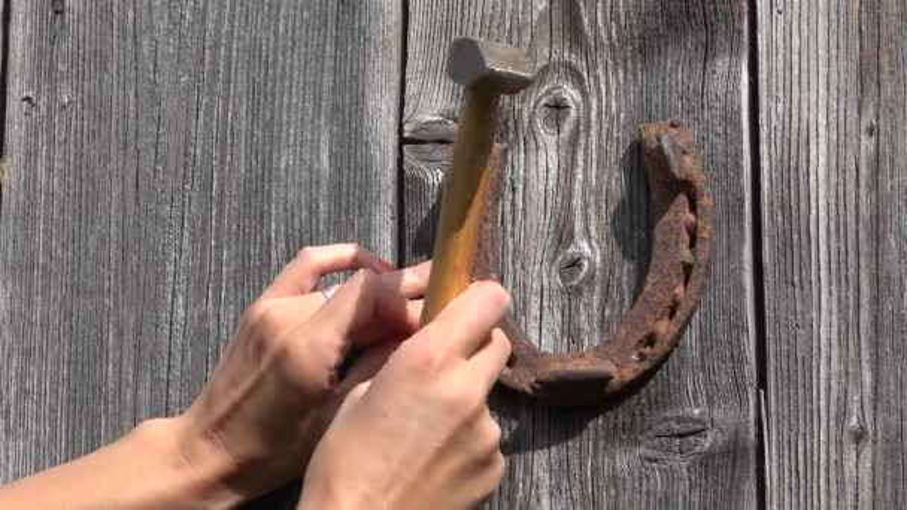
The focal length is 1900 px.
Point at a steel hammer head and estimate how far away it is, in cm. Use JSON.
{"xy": [488, 66], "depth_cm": 89.2}
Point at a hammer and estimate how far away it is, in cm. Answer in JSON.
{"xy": [469, 160], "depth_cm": 92.4}
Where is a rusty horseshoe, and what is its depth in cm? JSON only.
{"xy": [655, 296], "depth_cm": 105.3}
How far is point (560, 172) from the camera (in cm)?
109.2
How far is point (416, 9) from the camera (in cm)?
112.6
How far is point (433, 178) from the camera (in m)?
1.109
